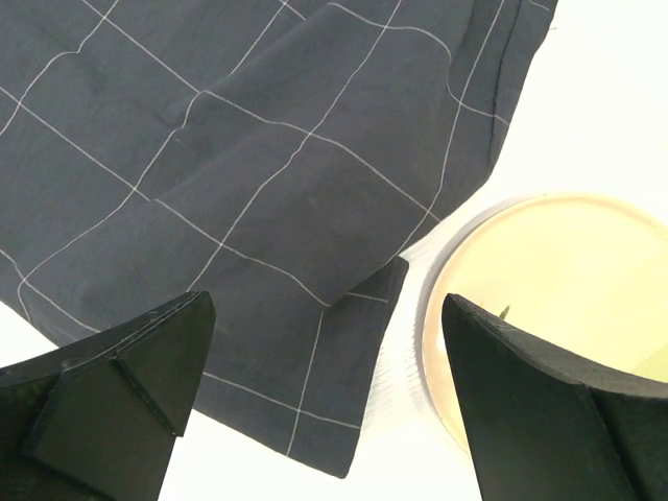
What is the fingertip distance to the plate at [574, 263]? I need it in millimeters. 223 millimeters.
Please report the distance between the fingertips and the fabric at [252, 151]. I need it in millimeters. 169 millimeters.
